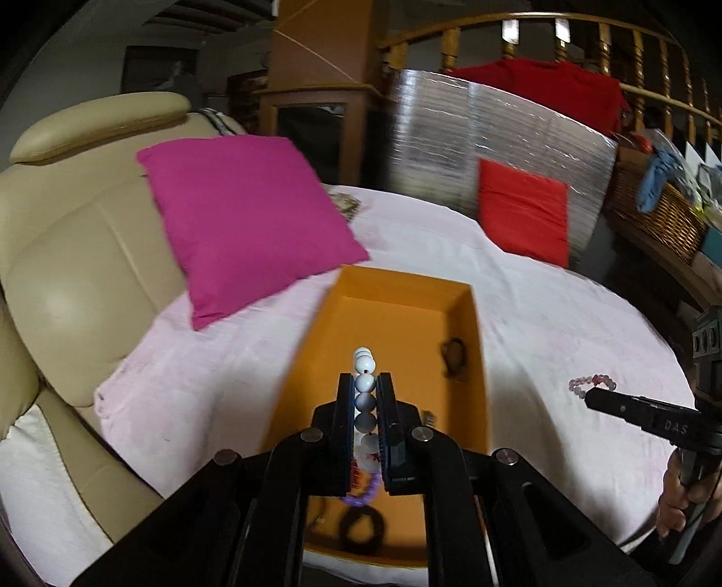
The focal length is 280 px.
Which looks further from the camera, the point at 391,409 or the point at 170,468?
the point at 170,468

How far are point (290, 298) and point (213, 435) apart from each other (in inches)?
10.40

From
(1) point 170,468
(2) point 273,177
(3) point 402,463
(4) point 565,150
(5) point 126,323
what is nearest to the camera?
(3) point 402,463

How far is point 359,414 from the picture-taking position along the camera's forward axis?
0.390 feet

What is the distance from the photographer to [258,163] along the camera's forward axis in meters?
0.457

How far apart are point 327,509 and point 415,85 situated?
1274 mm

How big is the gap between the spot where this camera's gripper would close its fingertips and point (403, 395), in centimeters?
20.4

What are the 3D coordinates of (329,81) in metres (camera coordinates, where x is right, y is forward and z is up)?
(-0.110, 0.716, 0.798)

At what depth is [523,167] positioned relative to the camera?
0.894 meters

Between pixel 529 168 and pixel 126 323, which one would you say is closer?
pixel 126 323

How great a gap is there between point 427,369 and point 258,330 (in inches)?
9.73

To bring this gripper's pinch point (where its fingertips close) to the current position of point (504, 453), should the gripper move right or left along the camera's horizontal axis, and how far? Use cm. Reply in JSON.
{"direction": "right", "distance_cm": 4.2}

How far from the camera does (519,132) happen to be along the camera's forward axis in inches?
32.07

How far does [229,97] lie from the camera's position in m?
3.220

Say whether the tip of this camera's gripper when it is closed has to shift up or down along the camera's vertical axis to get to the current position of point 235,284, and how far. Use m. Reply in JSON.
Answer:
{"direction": "up", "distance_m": 0.075}

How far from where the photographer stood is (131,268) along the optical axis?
1.089 feet

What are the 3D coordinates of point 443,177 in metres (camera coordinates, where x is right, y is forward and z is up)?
(0.346, 1.037, 0.561)

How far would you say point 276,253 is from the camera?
0.441 metres

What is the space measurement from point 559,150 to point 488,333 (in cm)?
99.2

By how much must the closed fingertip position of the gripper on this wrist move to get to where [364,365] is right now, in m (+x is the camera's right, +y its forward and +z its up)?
(0.002, 0.003, 0.008)

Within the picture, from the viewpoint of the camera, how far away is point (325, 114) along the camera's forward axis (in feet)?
2.663

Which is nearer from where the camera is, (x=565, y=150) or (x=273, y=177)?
(x=273, y=177)

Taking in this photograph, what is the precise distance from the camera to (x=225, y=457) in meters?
0.065

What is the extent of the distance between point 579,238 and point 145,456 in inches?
61.42

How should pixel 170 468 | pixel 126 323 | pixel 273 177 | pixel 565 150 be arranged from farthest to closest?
pixel 565 150 → pixel 273 177 → pixel 126 323 → pixel 170 468

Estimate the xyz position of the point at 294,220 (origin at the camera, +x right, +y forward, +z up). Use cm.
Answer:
(-12.2, 47.9, 16.4)

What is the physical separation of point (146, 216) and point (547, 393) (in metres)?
0.714
